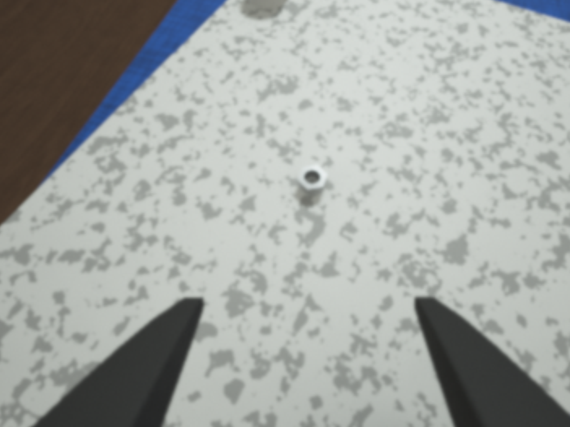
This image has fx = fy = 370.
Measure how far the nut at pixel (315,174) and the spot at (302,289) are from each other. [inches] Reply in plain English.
About 2.8 inches, straight-line.

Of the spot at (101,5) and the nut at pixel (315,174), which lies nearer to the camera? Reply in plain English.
Going with the nut at pixel (315,174).

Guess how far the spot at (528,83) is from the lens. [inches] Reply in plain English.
10.3 inches or so.

